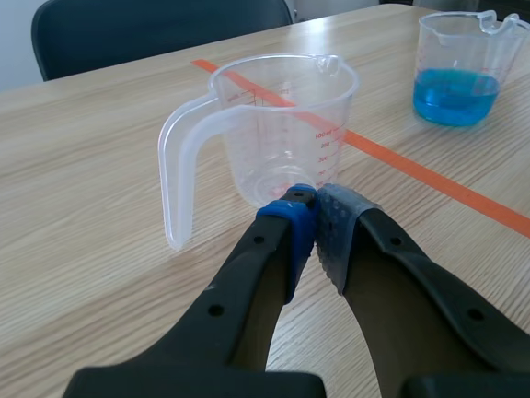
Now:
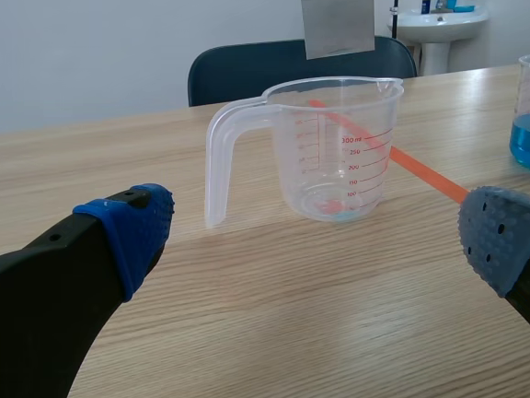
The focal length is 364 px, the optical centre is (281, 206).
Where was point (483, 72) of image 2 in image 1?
[350, 15]
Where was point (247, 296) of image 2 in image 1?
hidden
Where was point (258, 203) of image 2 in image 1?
[208, 203]
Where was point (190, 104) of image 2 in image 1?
[45, 77]
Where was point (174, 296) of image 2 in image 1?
hidden
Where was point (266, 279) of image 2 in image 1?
hidden
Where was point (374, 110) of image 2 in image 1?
[341, 102]
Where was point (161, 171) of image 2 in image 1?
[65, 181]
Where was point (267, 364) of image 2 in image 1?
hidden
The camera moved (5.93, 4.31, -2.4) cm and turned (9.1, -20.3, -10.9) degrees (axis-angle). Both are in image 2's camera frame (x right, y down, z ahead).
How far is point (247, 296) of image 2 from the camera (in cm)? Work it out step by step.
Same point in image 1: hidden, so can't triangulate
Estimated depth ≈ 20.5 cm
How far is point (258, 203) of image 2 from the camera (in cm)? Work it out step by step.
Same point in image 1: (208, 203)
Lens distortion: small
Without the rotation = (208, 203) rotated by (-9.1, 20.3, 10.9) degrees = (334, 260)
Disparity in x = 334 - 258 = 76 px
Pixels from centre = 334 - 281 = 53 px
Depth = (focal length * move right - pixels from centre * move ahead) / disparity = (364 * 5.93 - 53 * (-2.4)) / 76 = (2158.52 - (-127.2)) / 76 = 2285.72 / 76 = 30.1 cm
